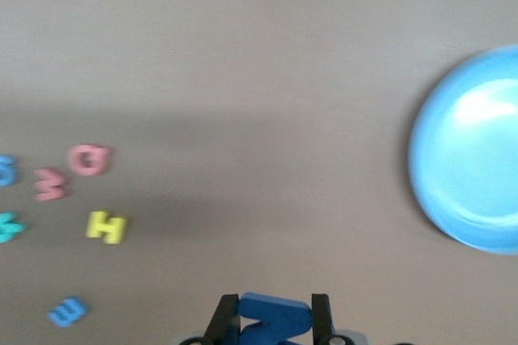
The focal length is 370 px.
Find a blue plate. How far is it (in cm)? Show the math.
Pixel: (503, 158)
Endpoints: (504, 48), (504, 253)
Apparent size = 253 − 48 = 205 px
Physical size ≈ 19.9 cm
Distance from the camera = focal length × physical size / apparent size = 370 × 19.9 / 205 = 35.9 cm
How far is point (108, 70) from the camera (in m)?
0.359
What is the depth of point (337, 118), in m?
0.365
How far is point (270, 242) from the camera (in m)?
0.395
